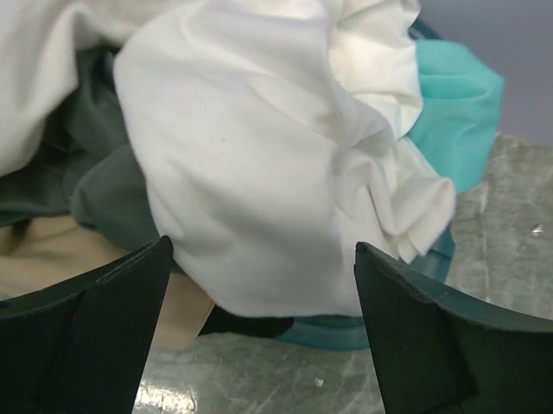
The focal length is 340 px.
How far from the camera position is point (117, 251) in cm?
19.0

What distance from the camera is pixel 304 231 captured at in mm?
144

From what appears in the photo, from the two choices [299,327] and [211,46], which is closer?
[211,46]

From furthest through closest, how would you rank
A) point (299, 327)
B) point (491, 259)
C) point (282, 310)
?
1. point (491, 259)
2. point (299, 327)
3. point (282, 310)

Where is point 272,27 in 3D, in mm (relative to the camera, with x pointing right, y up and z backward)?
(-1, 78, -143)

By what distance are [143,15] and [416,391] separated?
0.627ft

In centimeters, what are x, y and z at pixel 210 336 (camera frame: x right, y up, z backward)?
(-5.3, -10.5, -27.7)

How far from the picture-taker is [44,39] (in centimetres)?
15.1

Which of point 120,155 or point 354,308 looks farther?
point 354,308

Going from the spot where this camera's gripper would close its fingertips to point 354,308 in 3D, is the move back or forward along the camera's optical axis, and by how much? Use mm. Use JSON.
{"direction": "forward", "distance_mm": 32}

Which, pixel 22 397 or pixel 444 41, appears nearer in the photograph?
pixel 22 397

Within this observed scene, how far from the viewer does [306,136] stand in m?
0.142

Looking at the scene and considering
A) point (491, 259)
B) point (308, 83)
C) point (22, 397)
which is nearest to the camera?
point (22, 397)

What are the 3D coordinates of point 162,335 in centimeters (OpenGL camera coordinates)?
(-6.2, -7.0, -18.6)

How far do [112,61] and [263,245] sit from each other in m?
0.124

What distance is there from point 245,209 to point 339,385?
0.216m

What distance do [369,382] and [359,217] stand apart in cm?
18.0

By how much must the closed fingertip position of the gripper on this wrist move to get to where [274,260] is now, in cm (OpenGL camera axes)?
(0.5, -0.6, -0.6)

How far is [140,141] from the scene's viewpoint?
141mm

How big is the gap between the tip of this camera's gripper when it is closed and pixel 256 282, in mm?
22

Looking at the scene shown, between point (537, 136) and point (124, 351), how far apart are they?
1.332 feet

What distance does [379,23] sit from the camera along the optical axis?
0.227 metres

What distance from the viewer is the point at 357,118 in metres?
0.163

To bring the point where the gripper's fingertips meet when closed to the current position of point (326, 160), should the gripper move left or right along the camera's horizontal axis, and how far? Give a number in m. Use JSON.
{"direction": "right", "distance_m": 0.027}

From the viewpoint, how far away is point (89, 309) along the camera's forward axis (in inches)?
3.38

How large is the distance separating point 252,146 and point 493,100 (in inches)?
7.26

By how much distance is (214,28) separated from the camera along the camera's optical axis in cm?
14.9
